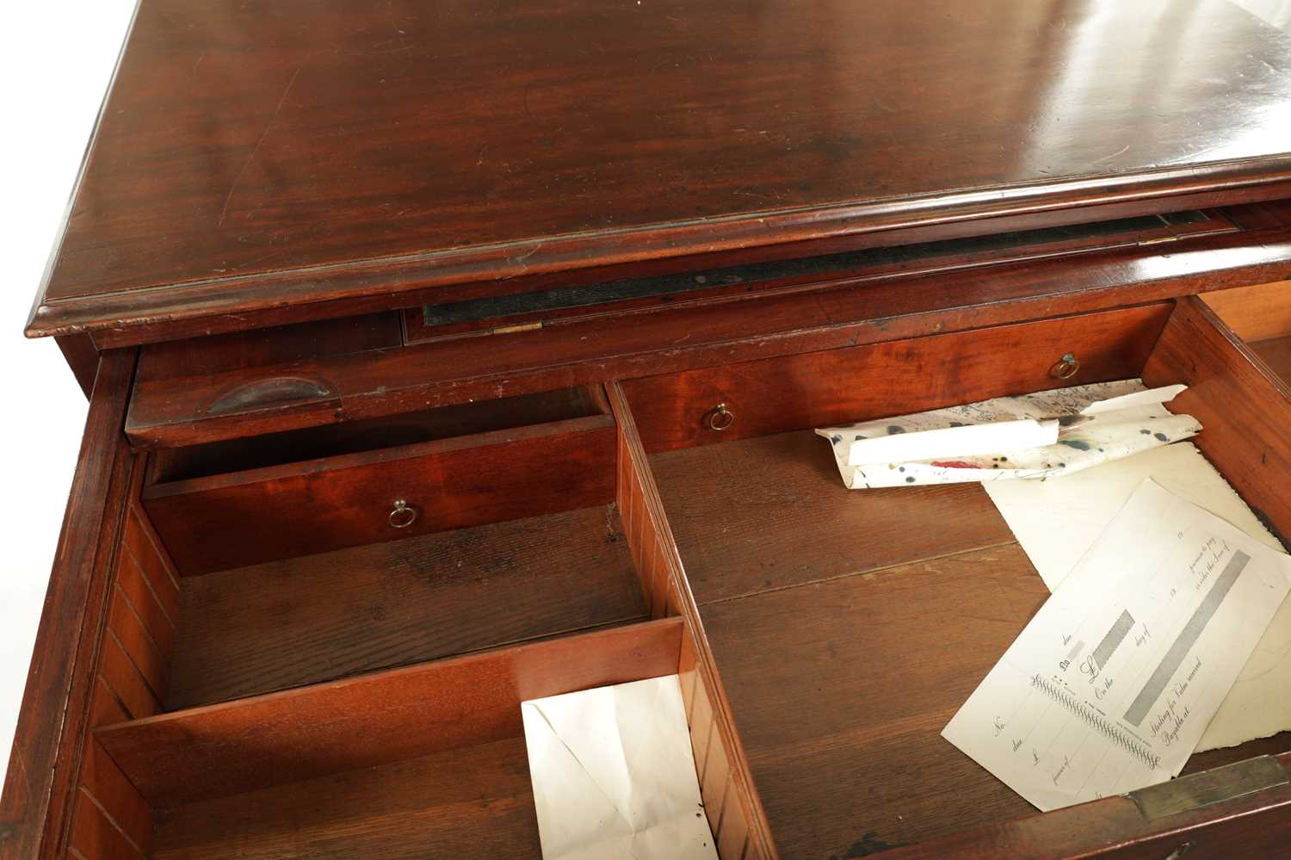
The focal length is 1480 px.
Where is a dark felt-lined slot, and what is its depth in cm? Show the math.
Pixel: (810, 269)
Edge pixels: (416, 320), (1229, 224)
Apparent size = sqrt((1229 - 416)^2 + (320 - 224)^2) = 819 px
Actual size ≈ 52.6 cm
Depth = focal length * actual size / apparent size = 1480 * 52.6 / 819 = 95.1 cm
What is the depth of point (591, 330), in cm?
90.6
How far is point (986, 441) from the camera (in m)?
0.977
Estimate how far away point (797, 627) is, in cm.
89.5
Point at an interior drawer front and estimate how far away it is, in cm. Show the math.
Pixel: (891, 376)
Edge pixels: (639, 415), (1158, 333)
Apparent size = sqrt((1158 - 639)^2 + (415 - 333)^2) = 525 px
Actual size ≈ 34.9 cm
Depth = focal length * actual size / apparent size = 1480 * 34.9 / 525 = 98.4 cm
